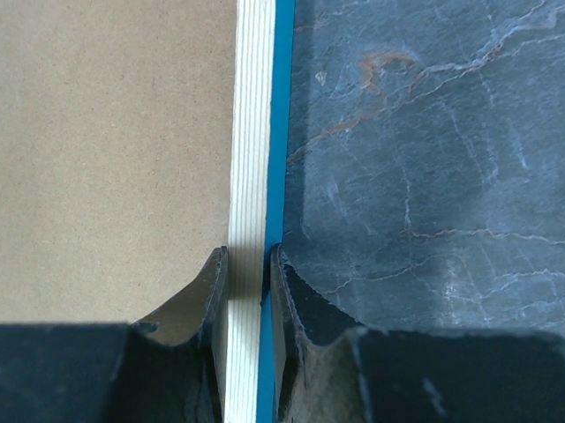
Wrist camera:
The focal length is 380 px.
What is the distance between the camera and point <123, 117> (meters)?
It's 0.166 m away.
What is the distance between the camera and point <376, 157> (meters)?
It's 0.141 m away.
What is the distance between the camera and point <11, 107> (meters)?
It's 0.187 m away.
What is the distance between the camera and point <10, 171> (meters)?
It's 0.191 m away.
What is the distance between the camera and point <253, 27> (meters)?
It's 0.140 m away.
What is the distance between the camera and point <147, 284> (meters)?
It's 0.169 m away.
